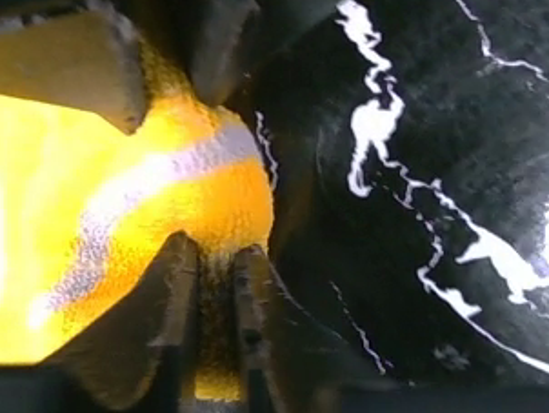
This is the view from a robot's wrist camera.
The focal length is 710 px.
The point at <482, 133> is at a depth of 15.0 cm.
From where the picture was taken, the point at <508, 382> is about 15.0 cm away.
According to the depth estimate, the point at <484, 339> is 15.1 cm from the camera.
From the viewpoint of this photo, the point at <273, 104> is 16.0 cm away.
